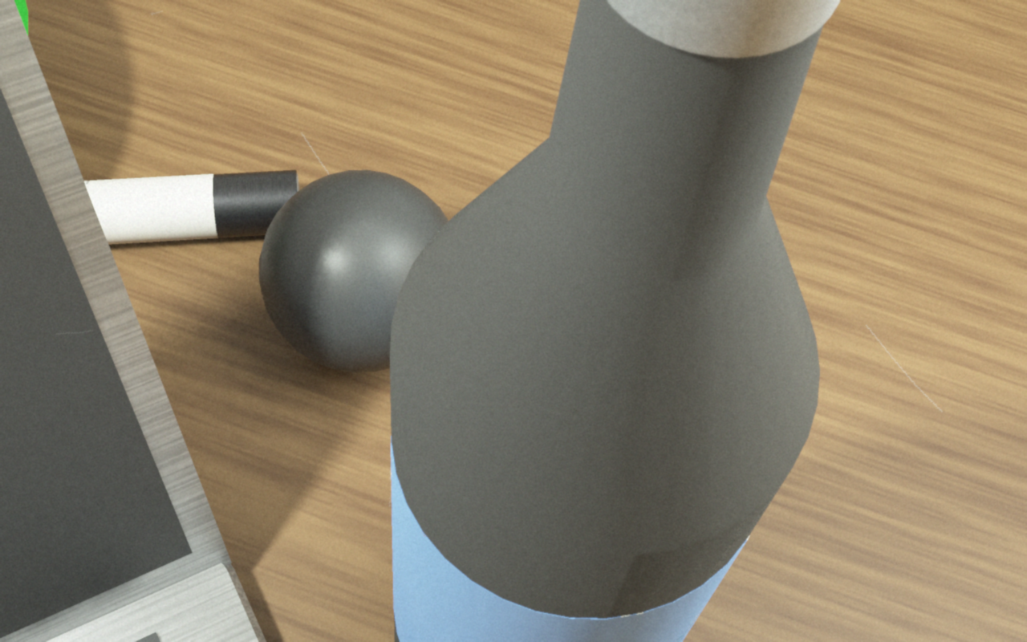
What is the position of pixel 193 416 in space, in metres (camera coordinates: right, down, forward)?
(-0.100, 0.030, 0.435)

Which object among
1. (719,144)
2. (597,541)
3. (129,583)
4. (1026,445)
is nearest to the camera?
(719,144)

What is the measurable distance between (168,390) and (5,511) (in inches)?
3.58

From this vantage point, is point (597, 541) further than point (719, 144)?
Yes

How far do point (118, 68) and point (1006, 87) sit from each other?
0.33 metres

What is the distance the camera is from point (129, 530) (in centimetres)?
37.7

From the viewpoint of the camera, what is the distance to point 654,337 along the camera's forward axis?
20.0 centimetres

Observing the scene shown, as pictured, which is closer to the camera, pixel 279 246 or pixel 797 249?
pixel 279 246

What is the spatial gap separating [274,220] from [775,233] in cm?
23.7

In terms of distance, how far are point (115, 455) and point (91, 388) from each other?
24mm

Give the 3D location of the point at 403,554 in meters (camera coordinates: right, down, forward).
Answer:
(-0.024, 0.050, 0.298)

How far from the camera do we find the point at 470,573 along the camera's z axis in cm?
25.8

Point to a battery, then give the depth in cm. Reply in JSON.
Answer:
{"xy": [190, 205], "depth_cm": 44.9}

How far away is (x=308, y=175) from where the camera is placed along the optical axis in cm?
48.1

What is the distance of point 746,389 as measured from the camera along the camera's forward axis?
215 mm

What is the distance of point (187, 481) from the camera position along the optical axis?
37.8 cm

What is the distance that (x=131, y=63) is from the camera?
1.635 ft

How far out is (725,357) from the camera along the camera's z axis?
0.21m
